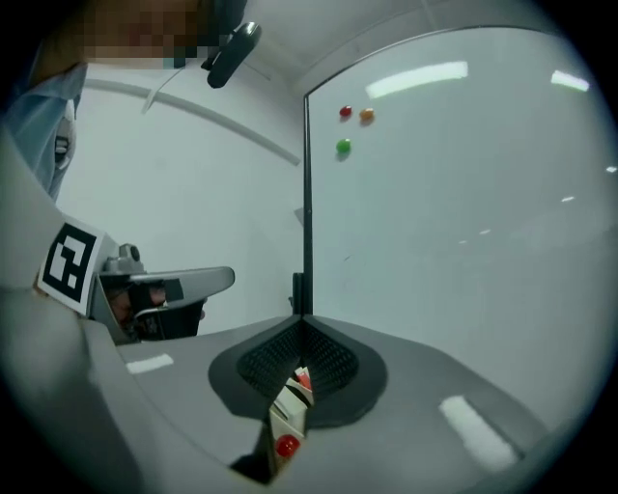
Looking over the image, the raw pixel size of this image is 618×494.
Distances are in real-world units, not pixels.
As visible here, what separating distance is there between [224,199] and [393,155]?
856 millimetres

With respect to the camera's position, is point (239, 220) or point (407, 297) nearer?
point (407, 297)

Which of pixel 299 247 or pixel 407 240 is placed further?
pixel 299 247

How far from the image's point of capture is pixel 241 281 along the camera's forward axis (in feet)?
2.495

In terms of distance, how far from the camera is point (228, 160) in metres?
0.798

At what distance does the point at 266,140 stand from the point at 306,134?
0.913 metres

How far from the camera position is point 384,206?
0.182 metres

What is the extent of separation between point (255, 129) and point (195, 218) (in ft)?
2.644

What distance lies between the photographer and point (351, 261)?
0.206 metres

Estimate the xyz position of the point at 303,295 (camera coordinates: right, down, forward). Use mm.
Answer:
(-9, 91, 249)

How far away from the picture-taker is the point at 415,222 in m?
0.154

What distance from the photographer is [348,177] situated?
22.7 centimetres

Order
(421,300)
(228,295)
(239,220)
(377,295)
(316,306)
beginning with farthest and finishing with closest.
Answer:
(239,220) > (228,295) > (316,306) > (377,295) > (421,300)

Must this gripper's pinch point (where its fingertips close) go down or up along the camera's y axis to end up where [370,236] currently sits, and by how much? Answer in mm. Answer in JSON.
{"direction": "up", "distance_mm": 63}

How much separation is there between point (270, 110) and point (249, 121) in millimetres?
332

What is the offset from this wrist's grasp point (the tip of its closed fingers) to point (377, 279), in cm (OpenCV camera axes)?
(9.6, -0.7, 7.1)

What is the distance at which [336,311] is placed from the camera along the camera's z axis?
0.684 feet

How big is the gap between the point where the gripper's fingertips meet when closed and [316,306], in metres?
0.138

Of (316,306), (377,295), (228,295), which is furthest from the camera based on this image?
(228,295)

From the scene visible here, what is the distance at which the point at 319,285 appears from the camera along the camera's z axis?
0.774 ft

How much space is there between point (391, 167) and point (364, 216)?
83 millimetres

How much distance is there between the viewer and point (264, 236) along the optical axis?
91.0cm

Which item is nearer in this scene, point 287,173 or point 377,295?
point 377,295

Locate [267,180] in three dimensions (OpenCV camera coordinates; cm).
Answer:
(-29.7, -46.6, 100.1)

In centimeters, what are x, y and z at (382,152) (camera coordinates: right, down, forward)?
(11.4, -14.1, 18.9)

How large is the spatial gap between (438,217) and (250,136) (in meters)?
1.278

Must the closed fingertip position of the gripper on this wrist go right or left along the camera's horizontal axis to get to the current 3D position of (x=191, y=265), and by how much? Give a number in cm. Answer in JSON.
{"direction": "left", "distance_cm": 55.7}
